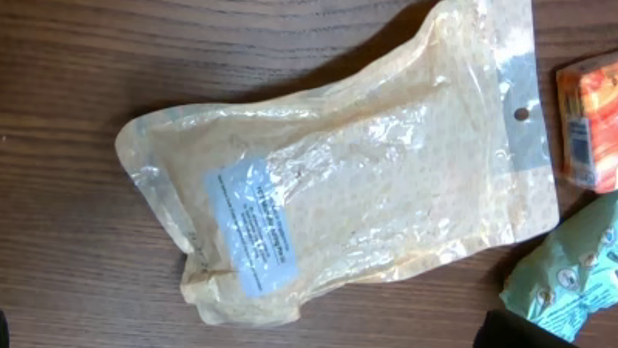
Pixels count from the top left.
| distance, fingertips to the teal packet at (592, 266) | 29 centimetres |
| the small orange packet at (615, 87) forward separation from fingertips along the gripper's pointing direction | 19 centimetres |
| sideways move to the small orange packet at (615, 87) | right 21 centimetres |
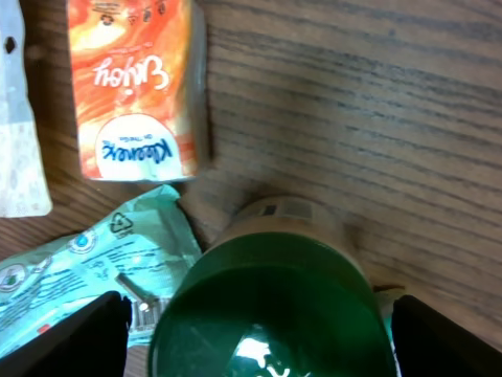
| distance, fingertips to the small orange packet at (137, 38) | 11 centimetres |
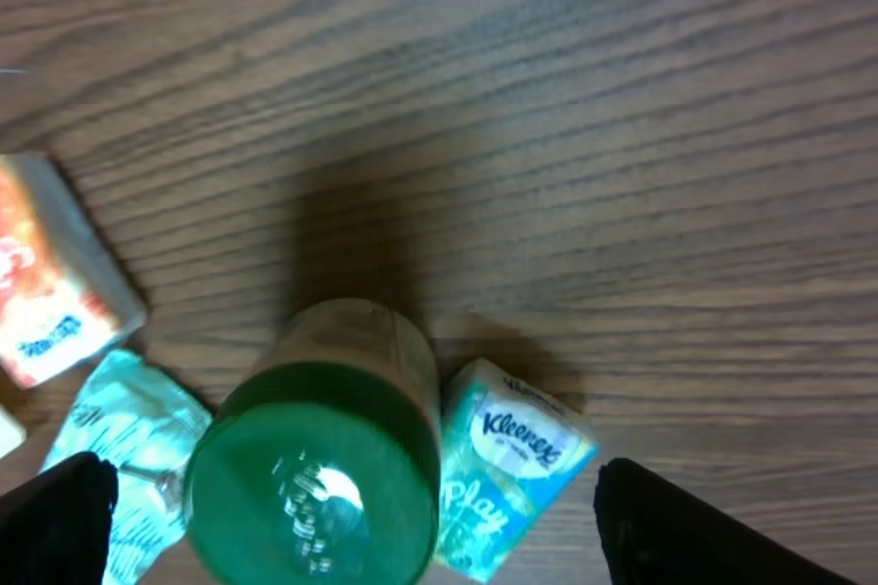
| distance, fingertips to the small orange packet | 16 centimetres |
